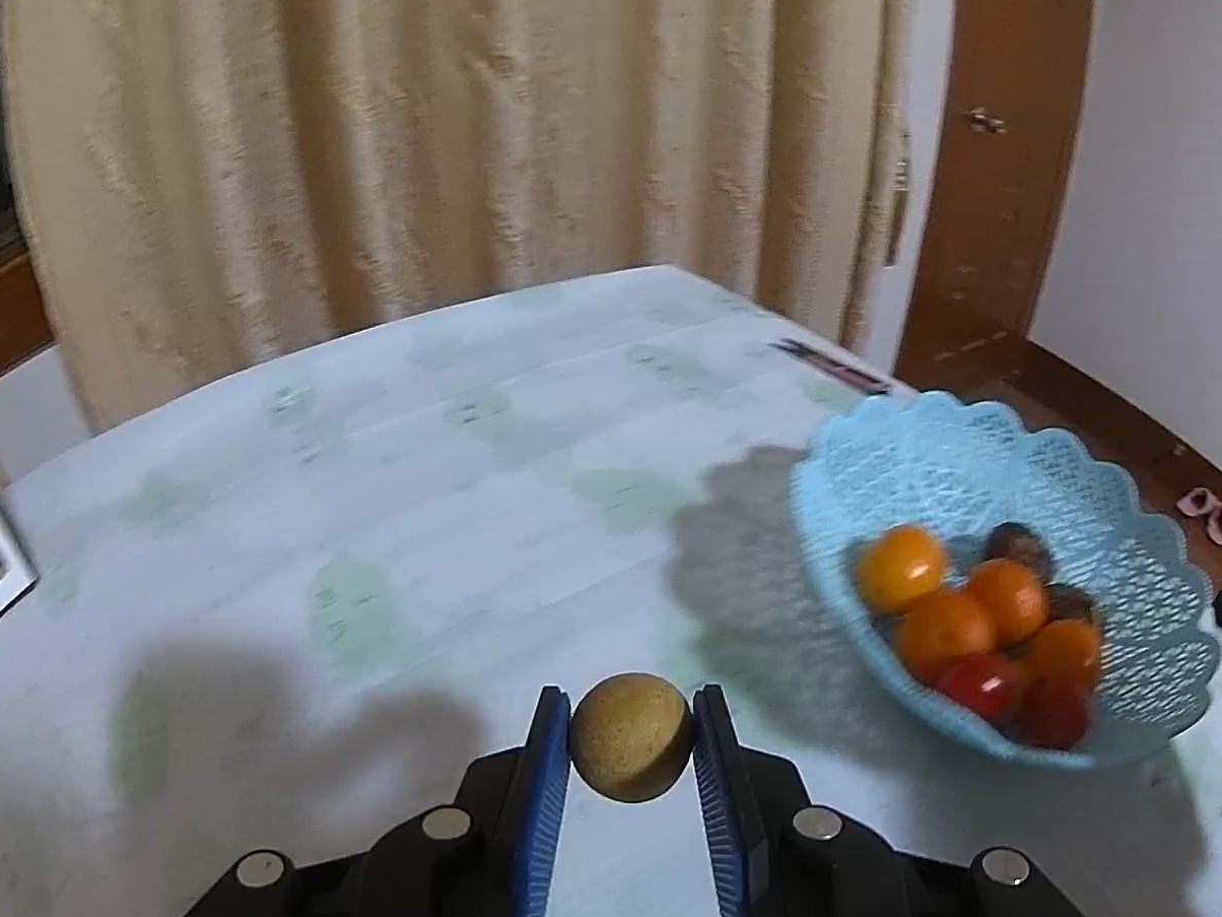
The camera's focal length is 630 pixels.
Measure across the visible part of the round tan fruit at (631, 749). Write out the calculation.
True size ≈ 2.5 cm
Edge pixels: (631, 673), (631, 802)
Apparent size = 802 - 673 = 129 px
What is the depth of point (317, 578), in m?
0.28
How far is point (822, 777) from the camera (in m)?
0.21
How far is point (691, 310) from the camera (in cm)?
50.2
